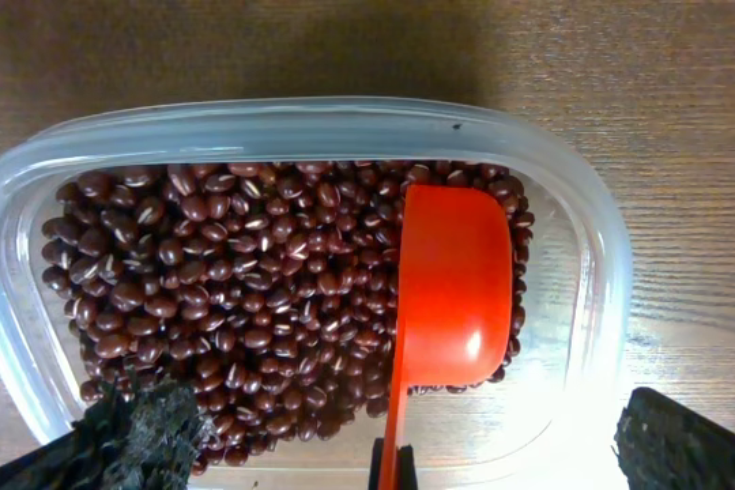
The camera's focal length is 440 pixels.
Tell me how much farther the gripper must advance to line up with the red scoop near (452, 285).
0.9 inches
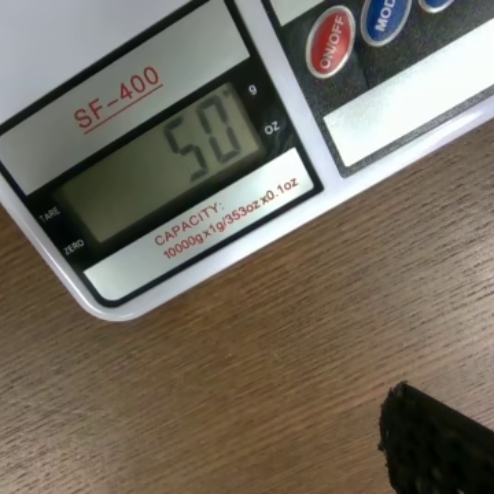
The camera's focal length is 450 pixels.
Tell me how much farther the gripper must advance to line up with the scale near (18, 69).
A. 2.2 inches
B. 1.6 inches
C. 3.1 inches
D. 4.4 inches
B. 1.6 inches
